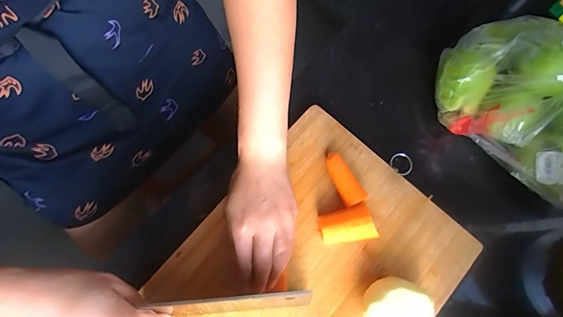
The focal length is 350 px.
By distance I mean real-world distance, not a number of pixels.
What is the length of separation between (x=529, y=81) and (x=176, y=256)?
17.14 inches

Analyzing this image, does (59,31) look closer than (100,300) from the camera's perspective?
No

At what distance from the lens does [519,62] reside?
0.398 m

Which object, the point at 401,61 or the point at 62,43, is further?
the point at 401,61

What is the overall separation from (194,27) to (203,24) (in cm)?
2.2

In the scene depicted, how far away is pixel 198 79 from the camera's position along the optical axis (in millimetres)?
589

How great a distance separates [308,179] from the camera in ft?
1.459

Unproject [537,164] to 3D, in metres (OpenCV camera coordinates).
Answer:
(0.304, 0.007, 0.418)

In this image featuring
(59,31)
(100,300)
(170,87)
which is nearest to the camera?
(100,300)

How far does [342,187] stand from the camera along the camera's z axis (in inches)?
16.45

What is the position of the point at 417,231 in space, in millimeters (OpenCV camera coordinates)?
(163, 87, 423)

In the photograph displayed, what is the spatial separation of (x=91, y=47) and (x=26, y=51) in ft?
0.203

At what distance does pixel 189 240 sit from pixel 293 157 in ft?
0.532

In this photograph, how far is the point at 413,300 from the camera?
0.370m

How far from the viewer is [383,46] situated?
1.063 m

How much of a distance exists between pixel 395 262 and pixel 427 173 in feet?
0.603

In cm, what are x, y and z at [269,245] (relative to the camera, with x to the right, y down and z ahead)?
(-1.2, 8.9, 36.1)

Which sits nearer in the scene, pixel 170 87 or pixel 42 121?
pixel 42 121

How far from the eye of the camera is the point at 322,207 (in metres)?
0.429

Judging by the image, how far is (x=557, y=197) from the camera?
0.419 m

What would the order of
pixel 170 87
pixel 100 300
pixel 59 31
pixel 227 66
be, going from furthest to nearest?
pixel 227 66 → pixel 170 87 → pixel 59 31 → pixel 100 300

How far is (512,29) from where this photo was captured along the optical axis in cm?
45.1

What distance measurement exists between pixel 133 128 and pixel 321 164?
30.1 centimetres
